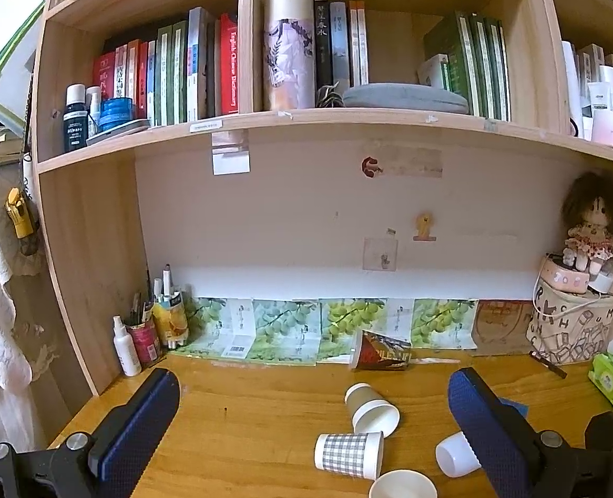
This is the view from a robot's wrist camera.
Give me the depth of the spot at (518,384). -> about 19.6 in
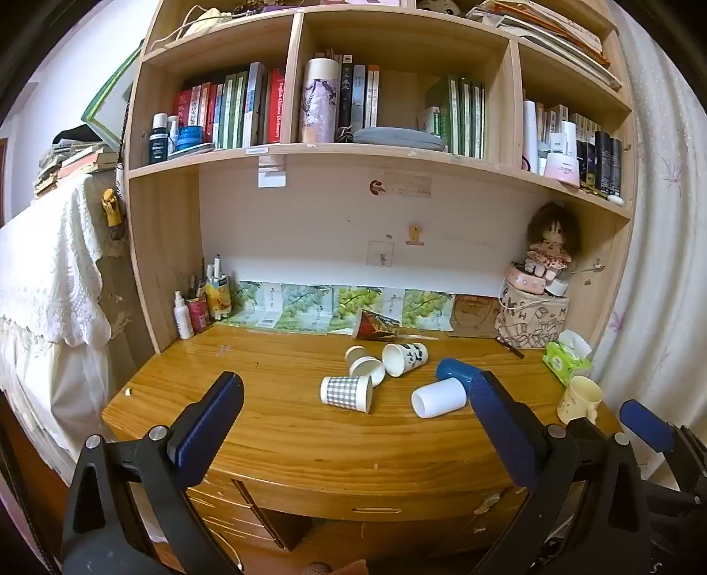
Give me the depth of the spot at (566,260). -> about 23.0 in
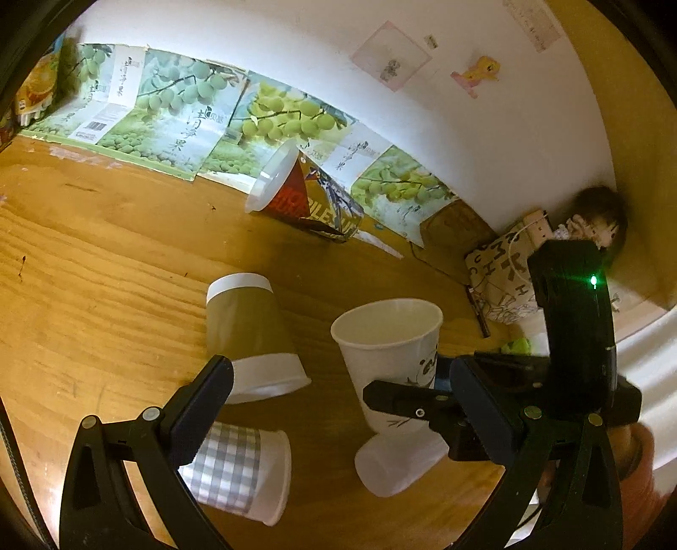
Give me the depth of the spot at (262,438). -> about 5.2 in
